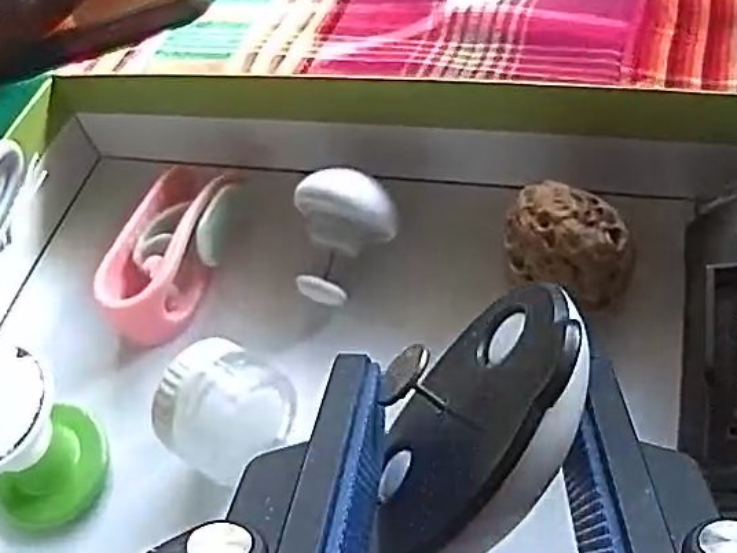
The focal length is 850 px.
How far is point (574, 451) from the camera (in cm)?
9.9
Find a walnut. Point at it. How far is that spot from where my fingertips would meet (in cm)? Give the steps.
Where the fingertips would meet: pixel (469, 401), depth ~ 12.9 cm
Walnut: pixel (564, 235), depth ~ 16.5 cm
Forward = object depth - fingertip depth = 16.5 - 12.9 = 3.6 cm
Right of the fingertips ~ 1.9 cm
Down from the fingertips ~ -2.3 cm
Straight-line distance = sqrt(forward**2 + right**2 + down**2) = sqrt(3.6**2 + 1.9**2 + (-2.3)**2) = 4.7 cm
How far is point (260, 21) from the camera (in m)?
0.283
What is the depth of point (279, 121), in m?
0.213
